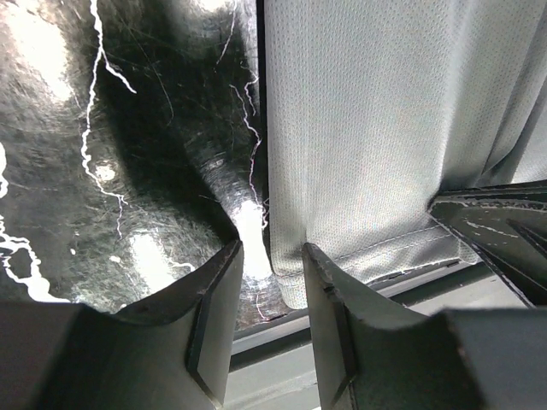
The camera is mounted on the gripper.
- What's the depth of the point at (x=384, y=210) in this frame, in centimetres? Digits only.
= 16
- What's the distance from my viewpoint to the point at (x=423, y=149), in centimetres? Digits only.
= 15
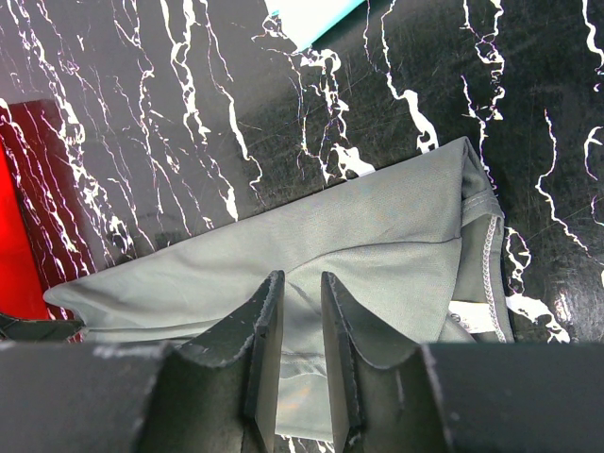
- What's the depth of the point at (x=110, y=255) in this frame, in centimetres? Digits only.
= 46
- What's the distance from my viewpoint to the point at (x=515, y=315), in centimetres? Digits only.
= 24
